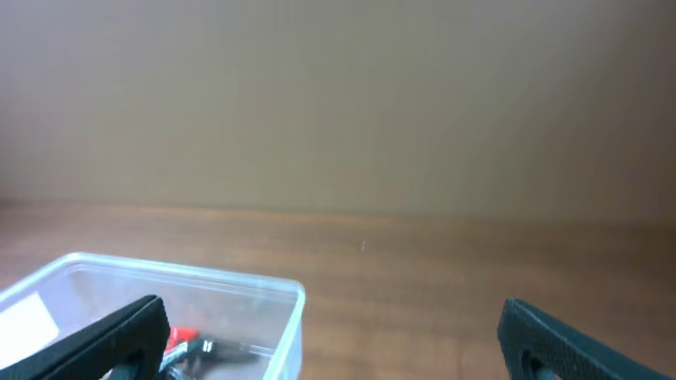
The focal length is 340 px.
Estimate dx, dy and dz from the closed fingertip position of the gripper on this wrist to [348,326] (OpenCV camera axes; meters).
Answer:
(0.017, 0.138, 0.332)

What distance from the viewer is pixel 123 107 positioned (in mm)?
672

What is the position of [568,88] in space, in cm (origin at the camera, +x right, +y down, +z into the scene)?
(36.3, -15.6, 52.7)

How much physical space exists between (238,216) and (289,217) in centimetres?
10.7

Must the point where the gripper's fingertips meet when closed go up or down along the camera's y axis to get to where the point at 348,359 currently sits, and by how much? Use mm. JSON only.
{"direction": "down", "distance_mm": 157}

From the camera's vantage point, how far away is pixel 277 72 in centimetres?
59.1

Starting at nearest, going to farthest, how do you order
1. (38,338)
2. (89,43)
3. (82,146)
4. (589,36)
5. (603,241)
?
(38,338) < (589,36) < (603,241) < (89,43) < (82,146)

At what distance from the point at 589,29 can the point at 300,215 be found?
1.829 ft

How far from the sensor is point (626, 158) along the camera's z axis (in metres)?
0.560

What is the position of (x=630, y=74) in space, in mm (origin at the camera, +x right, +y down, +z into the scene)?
(439, -170, 505)

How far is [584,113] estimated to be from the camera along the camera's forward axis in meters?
0.539

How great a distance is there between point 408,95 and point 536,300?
1.173ft

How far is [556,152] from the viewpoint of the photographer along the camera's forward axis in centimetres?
57.4

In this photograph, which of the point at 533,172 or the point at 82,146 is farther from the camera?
the point at 82,146

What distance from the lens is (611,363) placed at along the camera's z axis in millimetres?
60

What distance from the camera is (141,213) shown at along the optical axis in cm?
73.0

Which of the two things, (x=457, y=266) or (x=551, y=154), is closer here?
(x=457, y=266)

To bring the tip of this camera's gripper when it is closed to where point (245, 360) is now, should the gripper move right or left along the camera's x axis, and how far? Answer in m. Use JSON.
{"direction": "left", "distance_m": 0.101}

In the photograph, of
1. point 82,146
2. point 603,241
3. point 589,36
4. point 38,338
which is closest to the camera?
point 38,338

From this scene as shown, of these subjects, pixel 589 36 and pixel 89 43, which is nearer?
pixel 589 36

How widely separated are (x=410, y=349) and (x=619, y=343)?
9.32 inches

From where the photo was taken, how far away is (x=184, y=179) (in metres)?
0.725

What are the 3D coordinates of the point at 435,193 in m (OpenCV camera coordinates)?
(0.189, 0.009, 0.643)

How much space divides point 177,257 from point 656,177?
0.813 meters

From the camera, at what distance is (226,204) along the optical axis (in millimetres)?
734

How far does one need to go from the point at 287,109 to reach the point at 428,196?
307 millimetres

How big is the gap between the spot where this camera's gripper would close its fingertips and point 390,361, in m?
0.330
